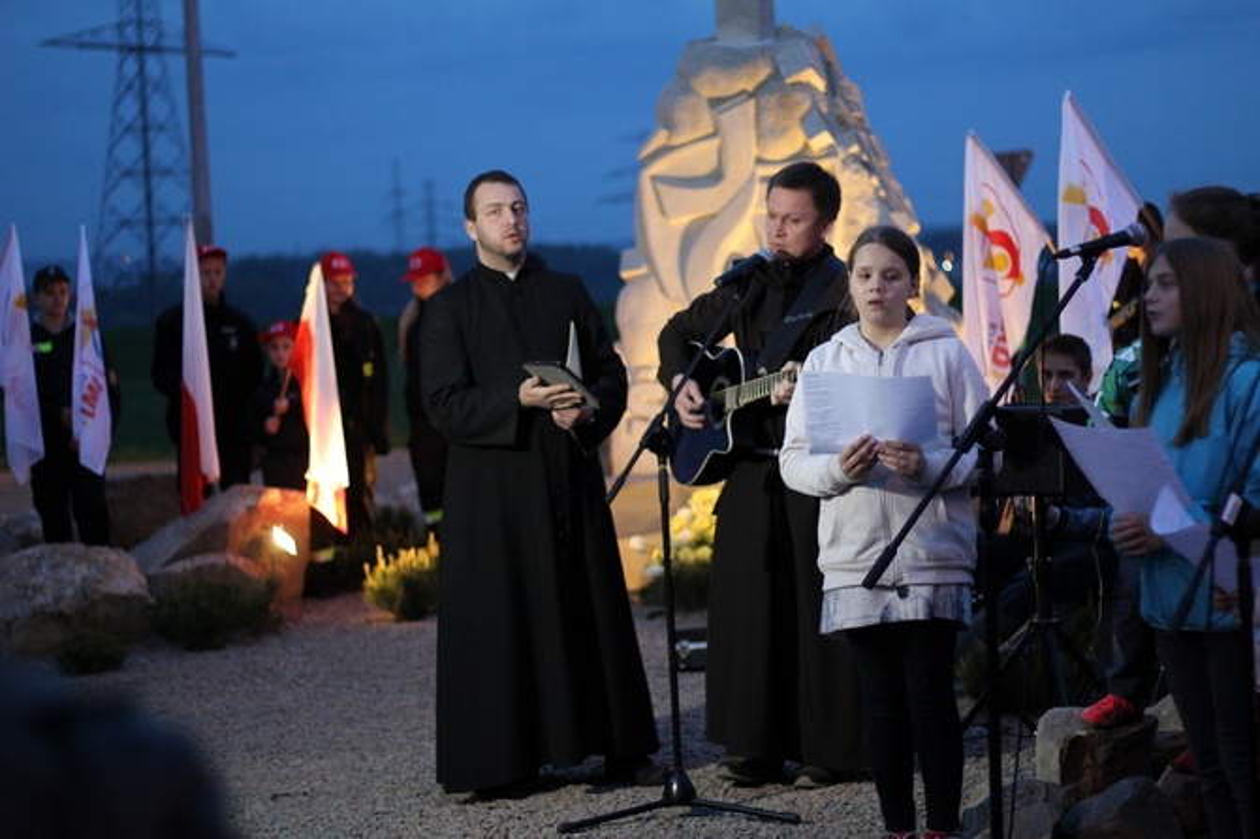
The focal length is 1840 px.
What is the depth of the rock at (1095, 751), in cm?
556.2
